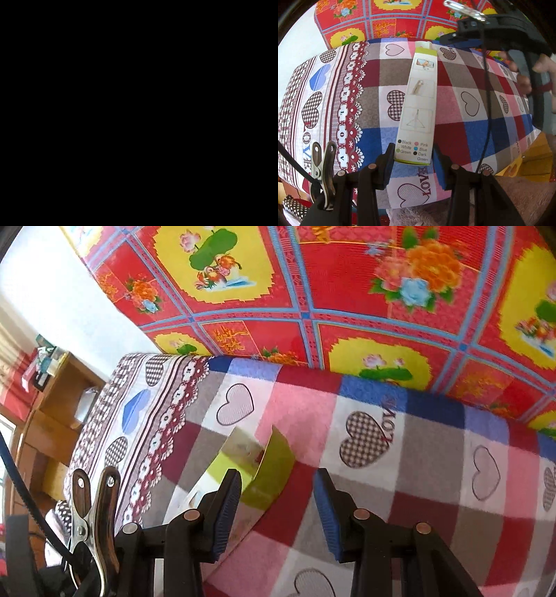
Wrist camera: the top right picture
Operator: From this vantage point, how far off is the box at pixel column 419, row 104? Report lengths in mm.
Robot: I'd say 125mm.
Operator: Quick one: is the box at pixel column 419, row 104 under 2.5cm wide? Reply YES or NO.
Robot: NO
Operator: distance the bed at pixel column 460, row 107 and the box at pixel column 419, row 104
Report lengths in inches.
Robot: About 4.4in, straight-line.
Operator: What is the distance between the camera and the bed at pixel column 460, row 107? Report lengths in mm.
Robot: Estimated at 196mm.
